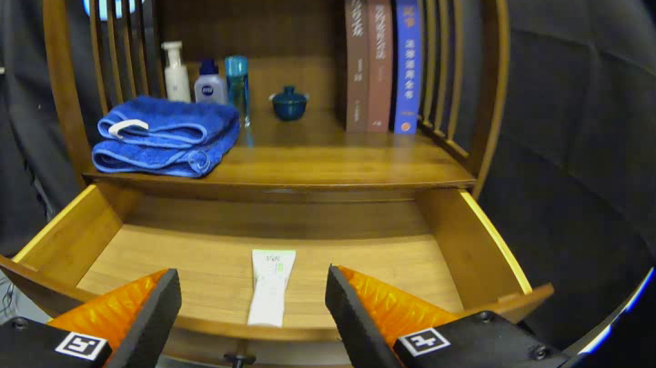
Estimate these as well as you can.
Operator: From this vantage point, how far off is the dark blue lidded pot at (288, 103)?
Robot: 54.2cm
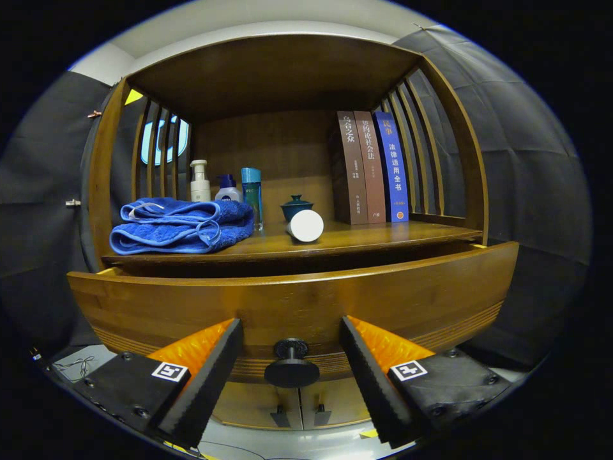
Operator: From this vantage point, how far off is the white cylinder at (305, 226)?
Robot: 23.0cm
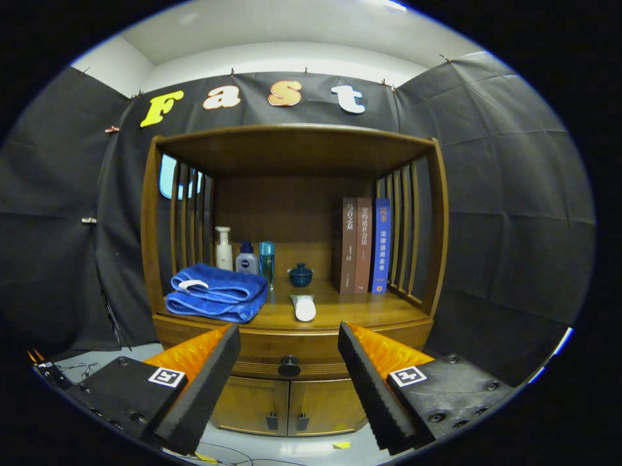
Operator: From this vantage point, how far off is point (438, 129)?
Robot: 84.0cm
